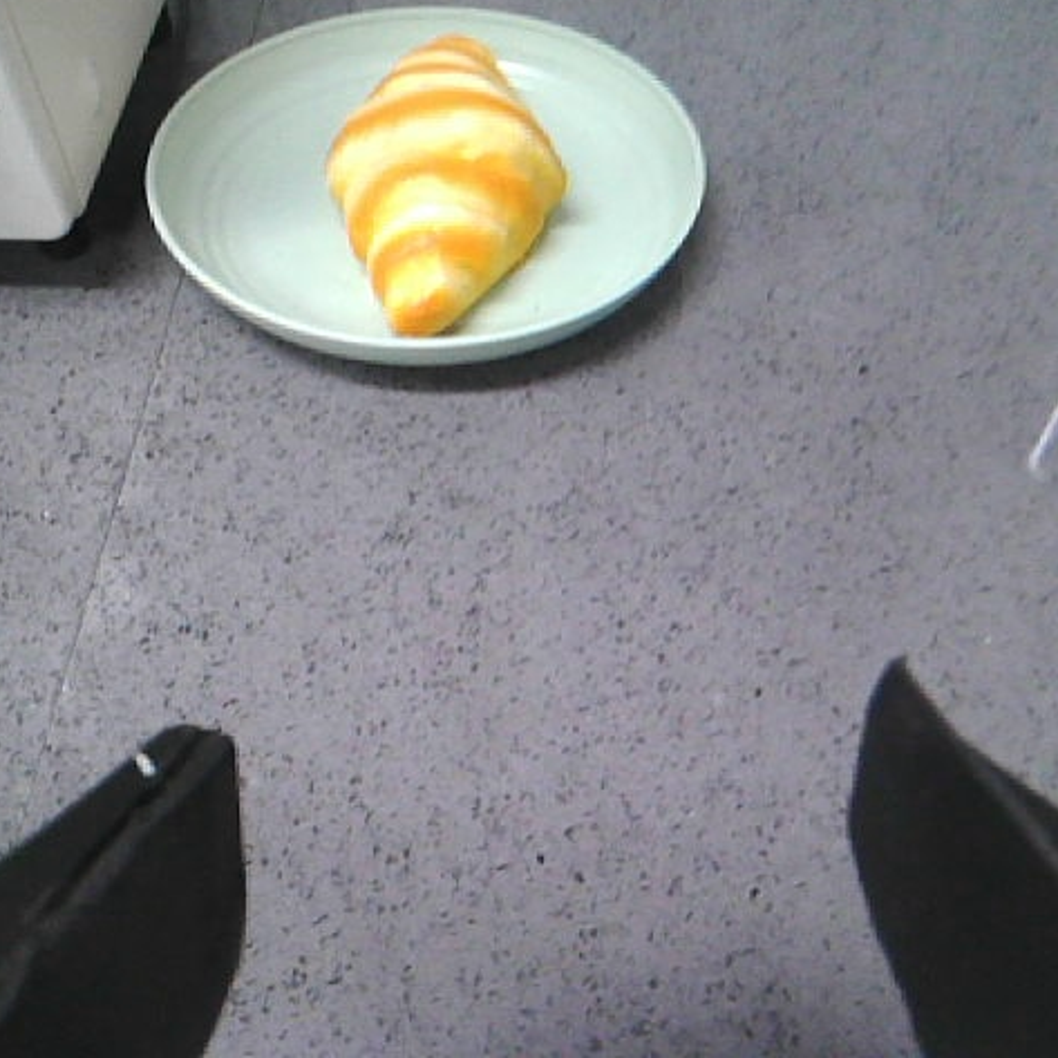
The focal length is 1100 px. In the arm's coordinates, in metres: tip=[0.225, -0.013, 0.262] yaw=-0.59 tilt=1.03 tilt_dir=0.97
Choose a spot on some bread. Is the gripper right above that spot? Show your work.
Bread: at (444, 168)
Spot straight below the gripper: below the image
Offset right in the image ≈ -0.027 m
Offset up in the image ≈ 0.263 m
Image right, in the arm's axes = (cos(yaw), sin(yaw)) = (cos(-0.59), sin(-0.59)) = (0.831, -0.556)
Image up, in the arm's axes = (-sin(yaw), cos(yaw)) = (0.556, 0.831)
Move = offset right · image right + offset up · image up = -0.027 · (0.831, -0.556) + 0.263 · (0.556, 0.831) = (0.124, 0.234) m
Goal = tip + move = (0.225, -0.013) + (0.124, 0.234) = (0.349, 0.221) m
Length of the move = √(0.124² + 0.234²) = 0.265 m
Lined up (within 0.02 m)? 0.265 ≥ 0.02, so no
